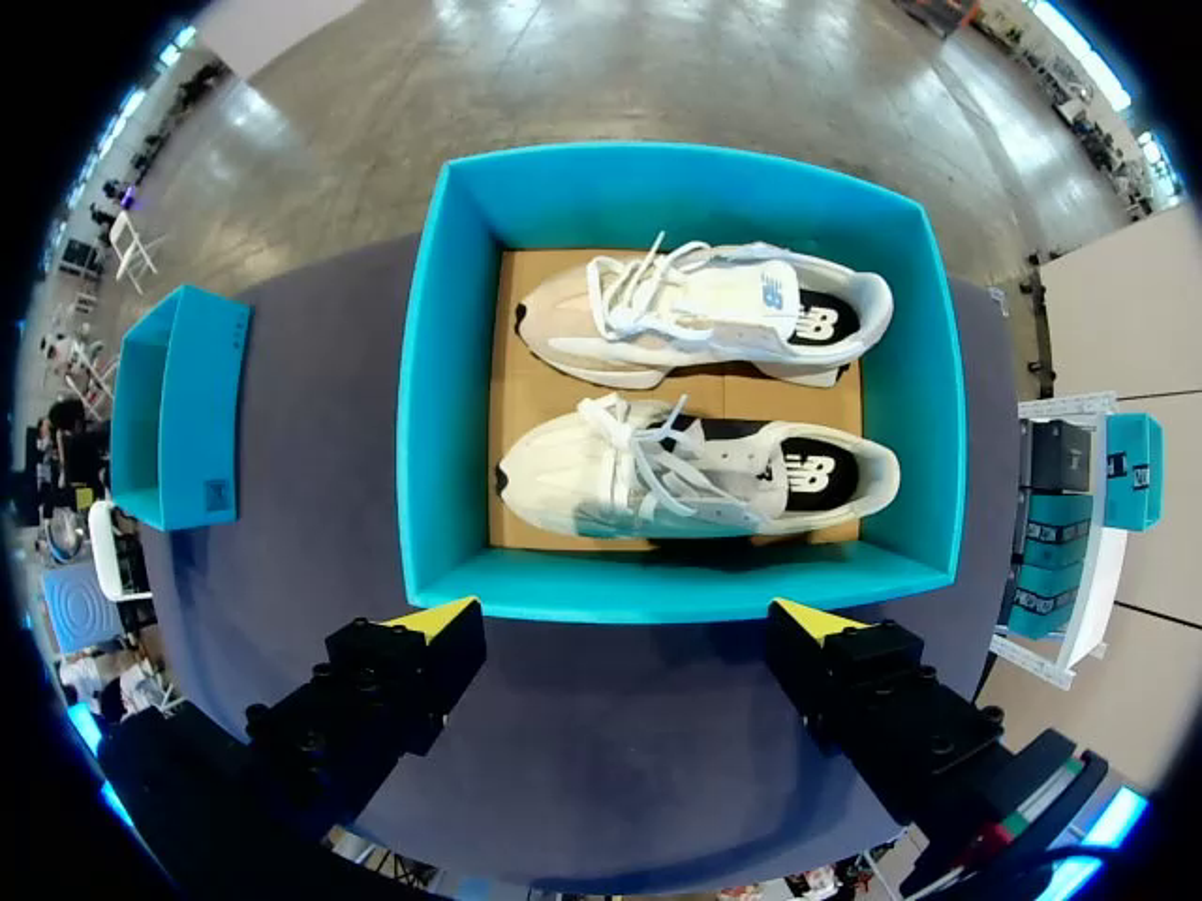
- If this photo were rotated 180 degrees, would the black insole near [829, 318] end up to the left or right of the shoe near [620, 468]?
- Left
- If the black insole tows the shoe behind it, which way is the pair heading in the image, right or left?
- Right
